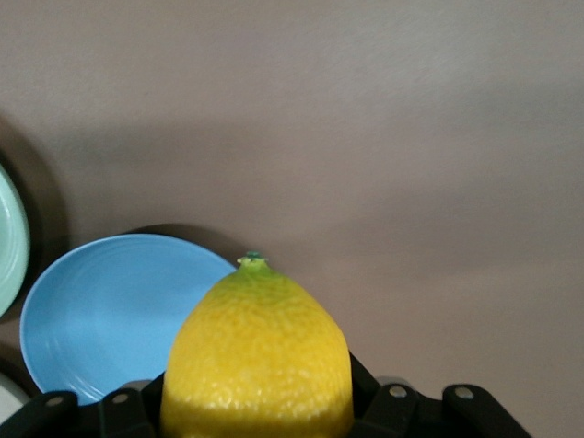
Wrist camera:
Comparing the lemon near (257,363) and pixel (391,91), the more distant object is pixel (391,91).
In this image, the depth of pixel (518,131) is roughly 28.2cm.
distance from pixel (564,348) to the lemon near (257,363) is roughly 39.4cm
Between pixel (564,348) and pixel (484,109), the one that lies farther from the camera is pixel (564,348).
